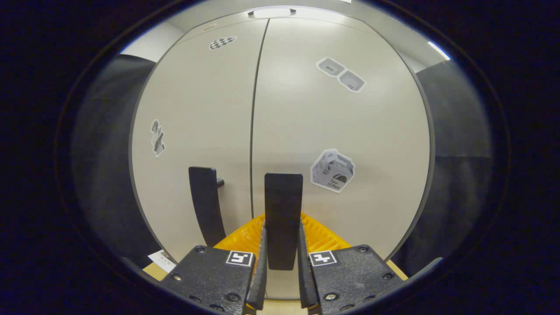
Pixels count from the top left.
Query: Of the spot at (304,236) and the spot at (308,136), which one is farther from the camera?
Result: the spot at (308,136)
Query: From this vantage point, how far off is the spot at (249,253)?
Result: 6.1 cm
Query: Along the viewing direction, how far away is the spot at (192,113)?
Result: 13.9 cm
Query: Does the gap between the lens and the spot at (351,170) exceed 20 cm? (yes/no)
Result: no
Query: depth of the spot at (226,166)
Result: 14.1 cm
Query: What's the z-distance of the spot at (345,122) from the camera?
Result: 13.1 cm
